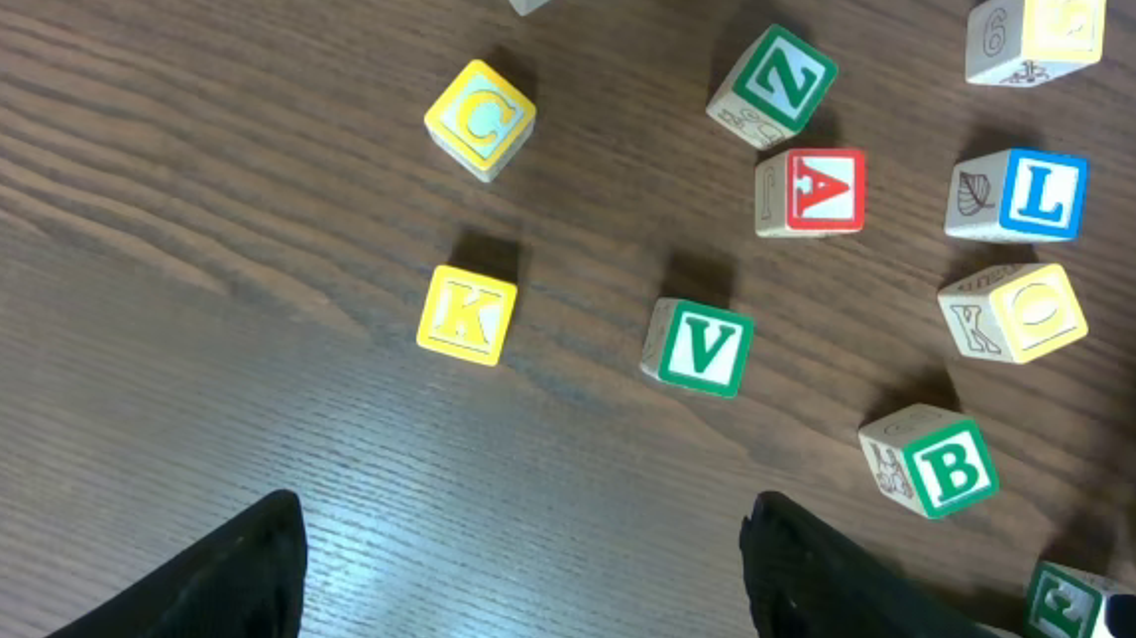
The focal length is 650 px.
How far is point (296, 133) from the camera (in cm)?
25.4
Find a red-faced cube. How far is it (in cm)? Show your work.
Position in the image: (813, 181)
Edge pixels: (810, 149), (810, 234)
Span in the image = 234 - 149 = 85 px
Physical span ≈ 3.0 cm
Distance from the camera = focal length · physical span / span in the image = 650 · 3.0 / 85 = 22.9 cm
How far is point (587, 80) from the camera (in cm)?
25.7
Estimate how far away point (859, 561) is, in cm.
7.0
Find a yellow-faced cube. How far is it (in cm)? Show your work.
Position in the image: (482, 113)
Edge pixels: (446, 90), (517, 150)
Span in the image = √((517 - 446)² + (150 - 90)²) = 93 px
Physical span ≈ 3.2 cm
Distance from the camera = focal length · physical span / span in the image = 650 · 3.2 / 93 = 22.4 cm
